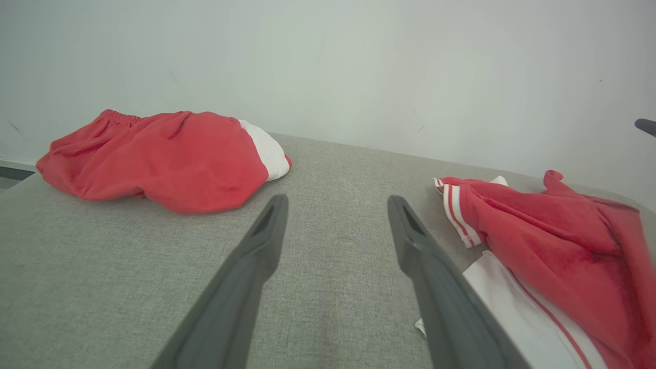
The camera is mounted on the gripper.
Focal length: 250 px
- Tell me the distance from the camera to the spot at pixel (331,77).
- Approximately 554 millimeters.
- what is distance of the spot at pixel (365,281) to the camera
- Approximately 203 millimeters.
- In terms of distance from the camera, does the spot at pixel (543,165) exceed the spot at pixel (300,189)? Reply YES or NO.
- YES.
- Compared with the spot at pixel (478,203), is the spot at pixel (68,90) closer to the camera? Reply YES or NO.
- NO.
